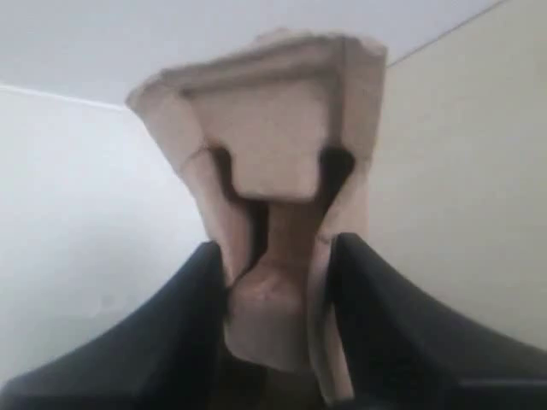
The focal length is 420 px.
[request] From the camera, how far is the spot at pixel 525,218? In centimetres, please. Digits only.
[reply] 36.3
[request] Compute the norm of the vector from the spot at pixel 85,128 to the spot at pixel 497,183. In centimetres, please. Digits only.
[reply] 44.0
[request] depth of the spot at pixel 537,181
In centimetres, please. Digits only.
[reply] 36.0
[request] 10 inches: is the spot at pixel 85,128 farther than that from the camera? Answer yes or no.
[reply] Yes
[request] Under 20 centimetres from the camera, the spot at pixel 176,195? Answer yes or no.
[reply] No
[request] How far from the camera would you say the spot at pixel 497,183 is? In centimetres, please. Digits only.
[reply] 38.5
